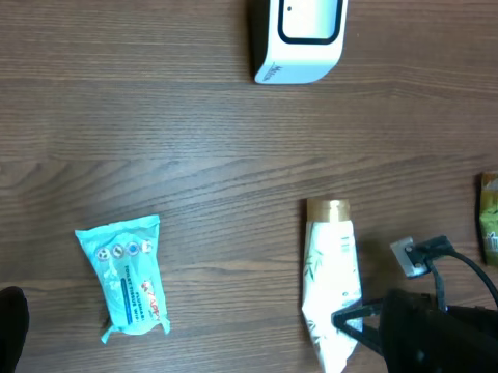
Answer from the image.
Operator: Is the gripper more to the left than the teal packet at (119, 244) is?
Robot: no
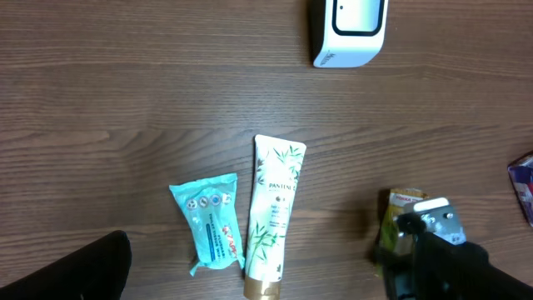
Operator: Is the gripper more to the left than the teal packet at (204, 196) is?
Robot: no
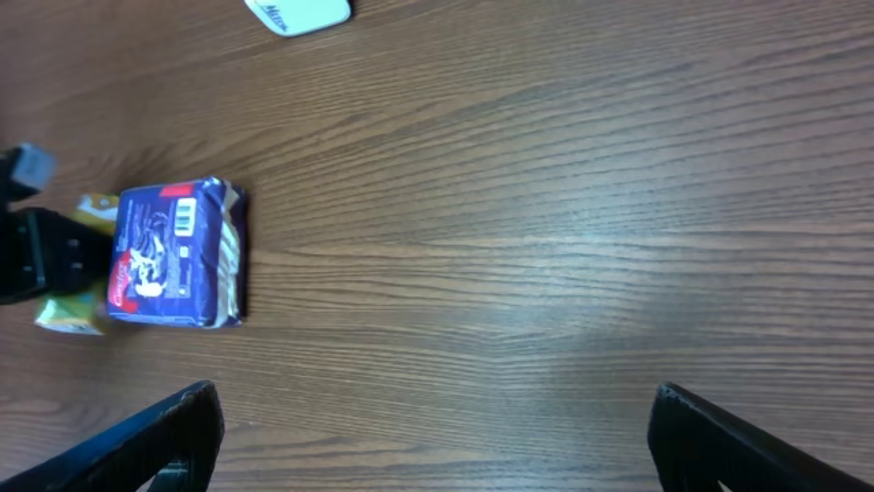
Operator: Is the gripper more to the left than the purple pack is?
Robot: no
